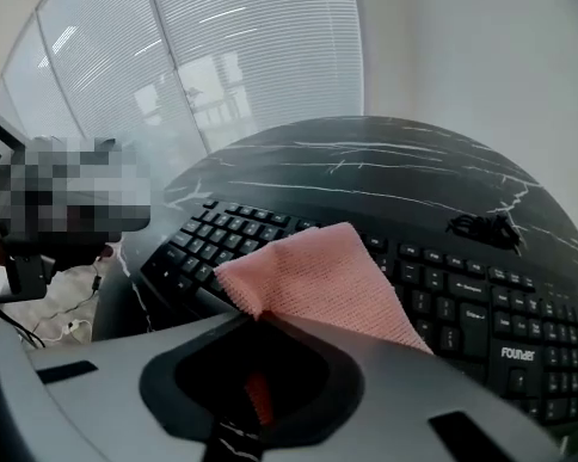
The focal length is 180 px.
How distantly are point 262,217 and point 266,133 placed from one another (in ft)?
1.241

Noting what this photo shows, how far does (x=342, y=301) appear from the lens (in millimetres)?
117

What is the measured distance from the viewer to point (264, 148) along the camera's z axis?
1.197 ft

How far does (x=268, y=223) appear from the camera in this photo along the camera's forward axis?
171 mm

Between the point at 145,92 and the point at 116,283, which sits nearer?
the point at 116,283

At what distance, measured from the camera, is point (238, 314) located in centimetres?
9.9

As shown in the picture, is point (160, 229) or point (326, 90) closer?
point (160, 229)

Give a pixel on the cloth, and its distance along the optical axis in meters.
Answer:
(324, 279), 0.121 meters

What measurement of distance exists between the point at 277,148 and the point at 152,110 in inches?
45.62

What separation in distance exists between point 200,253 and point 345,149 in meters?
0.299

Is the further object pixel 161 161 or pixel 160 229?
pixel 161 161

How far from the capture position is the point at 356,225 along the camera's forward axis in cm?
18.2

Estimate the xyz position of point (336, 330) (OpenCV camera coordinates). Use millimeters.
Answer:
(25, 51, 87)

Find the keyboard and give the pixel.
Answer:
[477,295]

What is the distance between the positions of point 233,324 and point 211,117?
121.8cm

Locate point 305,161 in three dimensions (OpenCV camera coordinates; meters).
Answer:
(0.029, -0.116, 0.294)

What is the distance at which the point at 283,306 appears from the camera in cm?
11.1

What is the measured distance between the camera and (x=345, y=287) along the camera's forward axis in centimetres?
12.1

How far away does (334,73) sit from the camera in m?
0.806
